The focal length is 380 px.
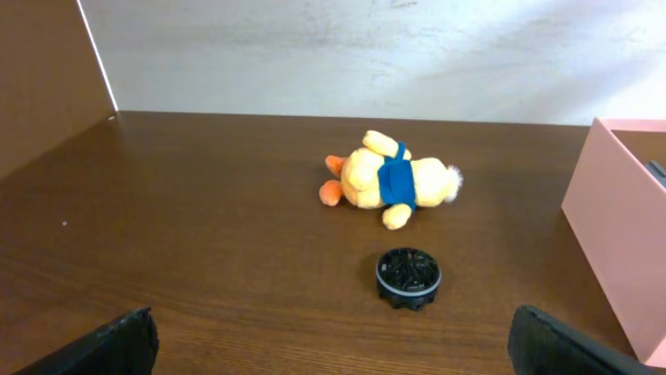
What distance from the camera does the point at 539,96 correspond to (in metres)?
0.552

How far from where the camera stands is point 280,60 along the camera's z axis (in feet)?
1.963

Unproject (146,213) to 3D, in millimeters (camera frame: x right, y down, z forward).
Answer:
(-211, 30, 424)

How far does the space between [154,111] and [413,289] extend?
60.3 centimetres

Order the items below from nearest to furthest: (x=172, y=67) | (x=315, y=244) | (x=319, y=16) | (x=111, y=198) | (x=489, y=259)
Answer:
(x=489, y=259), (x=315, y=244), (x=111, y=198), (x=319, y=16), (x=172, y=67)

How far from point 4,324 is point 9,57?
0.391 m

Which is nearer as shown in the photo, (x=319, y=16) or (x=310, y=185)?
(x=310, y=185)

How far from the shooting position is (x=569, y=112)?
55.6 cm

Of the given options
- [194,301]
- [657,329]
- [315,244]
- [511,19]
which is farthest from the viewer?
[511,19]

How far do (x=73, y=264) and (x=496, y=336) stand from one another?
1.257 ft

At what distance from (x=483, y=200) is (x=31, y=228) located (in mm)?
501

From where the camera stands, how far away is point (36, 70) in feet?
1.784

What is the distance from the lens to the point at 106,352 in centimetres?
7.5

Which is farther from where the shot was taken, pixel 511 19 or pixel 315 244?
pixel 511 19

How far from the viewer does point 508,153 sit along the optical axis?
1.641ft

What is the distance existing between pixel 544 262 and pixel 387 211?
0.149m

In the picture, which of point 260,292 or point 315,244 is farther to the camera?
point 315,244

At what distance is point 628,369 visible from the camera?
60 millimetres

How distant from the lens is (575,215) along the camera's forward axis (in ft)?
1.188

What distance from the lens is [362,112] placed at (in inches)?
24.41

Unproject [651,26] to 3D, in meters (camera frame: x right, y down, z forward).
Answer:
(0.409, -0.207, 0.479)

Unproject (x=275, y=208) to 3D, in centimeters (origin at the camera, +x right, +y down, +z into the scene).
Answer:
(-6.4, 2.4, 42.1)

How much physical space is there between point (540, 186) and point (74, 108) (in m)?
0.698
